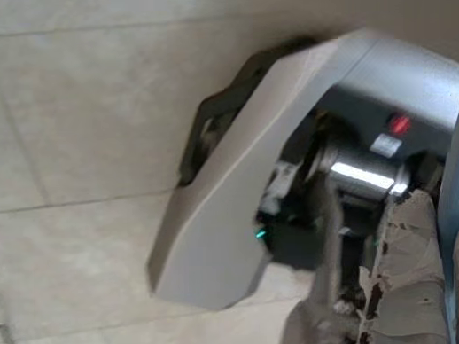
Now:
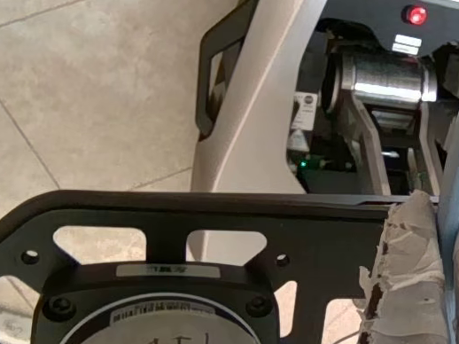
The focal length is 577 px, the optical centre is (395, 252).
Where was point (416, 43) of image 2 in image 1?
[393, 146]
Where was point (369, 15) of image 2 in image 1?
[356, 116]
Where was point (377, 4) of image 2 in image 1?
[365, 109]
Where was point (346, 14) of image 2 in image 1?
[336, 110]
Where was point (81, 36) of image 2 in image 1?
[92, 59]
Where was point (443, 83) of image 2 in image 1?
[417, 174]
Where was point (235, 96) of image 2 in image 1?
[220, 156]
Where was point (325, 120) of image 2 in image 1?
[299, 188]
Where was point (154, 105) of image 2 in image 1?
[147, 131]
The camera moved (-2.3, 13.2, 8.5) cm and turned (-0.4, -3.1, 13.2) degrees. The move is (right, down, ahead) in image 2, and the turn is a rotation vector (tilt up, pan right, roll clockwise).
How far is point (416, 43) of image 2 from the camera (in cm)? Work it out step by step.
In image 1: (393, 146)
Lens distortion: small
Without the rotation = (393, 146) rotated by (0.4, 3.1, -13.2) degrees = (399, 142)
Shift in y = 142 - 43 = 99 px
Pixels from centre = 142 - 252 = -110 px
Depth = (focal length × move down - pixels from centre × move ahead) / shift = (577 × 13.2 - (-110) × 8.5) / 99 = (7616.4 - (-935)) / 99 = 8551.4 / 99 = 86.4 cm
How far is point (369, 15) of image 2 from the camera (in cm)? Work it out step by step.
In image 1: (356, 116)
Lens distortion: small
Without the rotation = (356, 116) rotated by (0.4, 3.1, -13.2) degrees = (357, 121)
Shift in y = 121 - 15 = 106 px
Pixels from centre = 121 - 252 = -131 px
Depth = (focal length × move down - pixels from centre × move ahead) / shift = (577 × 13.2 - (-131) × 8.5) / 106 = (7616.4 - (-1113.5)) / 106 = 8729.9 / 106 = 82.4 cm
